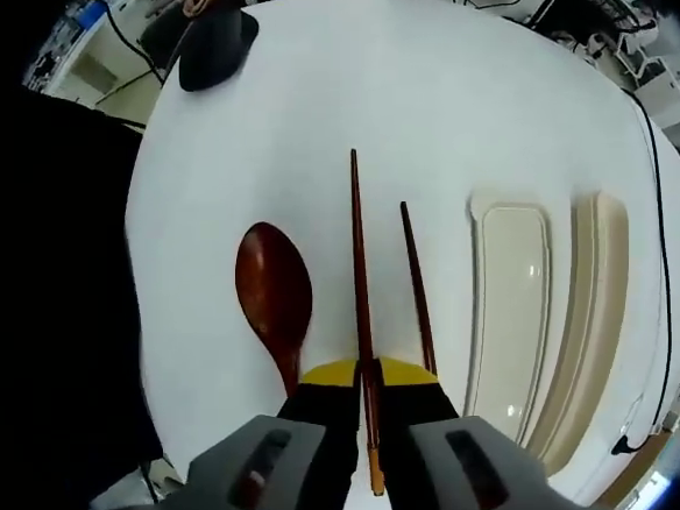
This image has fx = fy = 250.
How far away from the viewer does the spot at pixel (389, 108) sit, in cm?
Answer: 12.4 cm.
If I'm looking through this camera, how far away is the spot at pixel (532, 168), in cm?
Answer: 11.4 cm.
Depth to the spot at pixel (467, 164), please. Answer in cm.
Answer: 11.9 cm.
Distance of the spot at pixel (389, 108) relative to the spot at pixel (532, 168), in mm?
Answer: 99 mm.
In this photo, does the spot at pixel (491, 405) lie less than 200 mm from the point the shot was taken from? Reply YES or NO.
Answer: YES.
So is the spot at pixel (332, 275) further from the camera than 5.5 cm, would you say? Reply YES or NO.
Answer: YES.
